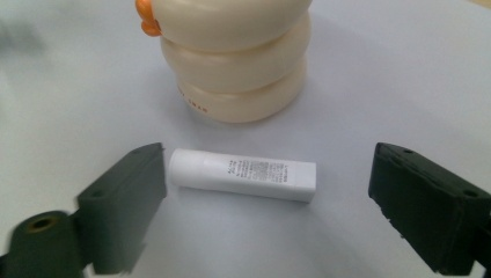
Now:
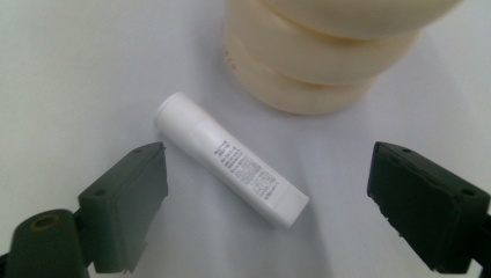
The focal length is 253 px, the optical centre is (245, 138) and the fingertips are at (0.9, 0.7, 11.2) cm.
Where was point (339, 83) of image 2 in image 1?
[282, 75]
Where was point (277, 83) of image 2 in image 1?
[241, 102]
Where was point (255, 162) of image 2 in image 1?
[261, 162]
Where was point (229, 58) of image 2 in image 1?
[198, 106]
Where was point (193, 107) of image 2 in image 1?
[193, 153]
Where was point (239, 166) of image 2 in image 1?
[252, 171]
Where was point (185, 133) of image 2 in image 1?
[199, 172]
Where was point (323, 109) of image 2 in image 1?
[285, 101]
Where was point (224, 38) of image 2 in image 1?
[185, 95]
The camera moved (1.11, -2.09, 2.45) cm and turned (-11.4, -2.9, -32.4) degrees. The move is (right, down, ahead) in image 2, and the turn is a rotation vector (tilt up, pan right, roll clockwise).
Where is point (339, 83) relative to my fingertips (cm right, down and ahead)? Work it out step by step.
Same point in image 1: (282, 75)
Lens distortion: small
Corrected for the turn = (282, 75) rotated by (11.4, 2.9, 32.4) degrees = (342, 56)
Parallax in y = 56 - 83 = -27 px
Pixels from centre = 56 - 138 = -82 px
Depth = (focal length * move down - pixels from centre * move ahead) / parallax = (253 * (-2.09) - (-82) * 2.45) / (-27) = (-528.77 - (-200.9)) / (-27) = -327.87 / (-27) = 12.1 cm
Right of the camera = (x - centre x) * depth / focal length = (339 - 245) * 12.1 / 253 = 4.5 cm
Down from the camera = (y - centre y) * depth / focal length = (83 - 138) * 12.1 / 253 = -2.6 cm
Offset = (right, down, depth) - fingertips = (4.5, -2.6, 12.1) - (0.9, 0.7, 11.2) = (3.6, -3.3, 0.9) cm
Between the fingers? no
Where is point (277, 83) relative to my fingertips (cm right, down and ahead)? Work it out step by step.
Same point in image 1: (241, 102)
Lens distortion: small
Corrected for the turn = (241, 102) rotated by (11.4, 2.9, 32.4) degrees = (289, 58)
Parallax in y = 58 - 83 = -25 px
Pixels from centre = 58 - 138 = -80 px
Depth = (focal length * move down - pixels from centre * move ahead) / parallax = (253 * (-2.09) - (-80) * 2.45) / (-25) = (-528.77 - (-196)) / (-25) = -332.77 / (-25) = 13.3 cm
Right of the camera = (x - centre x) * depth / focal length = (277 - 245) * 13.3 / 253 = 1.7 cm
Down from the camera = (y - centre y) * depth / focal length = (83 - 138) * 13.3 / 253 = -2.9 cm
Offset = (right, down, depth) - fingertips = (1.7, -2.9, 13.3) - (0.9, 0.7, 11.2) = (0.8, -3.6, 2.1) cm
Between the fingers? no
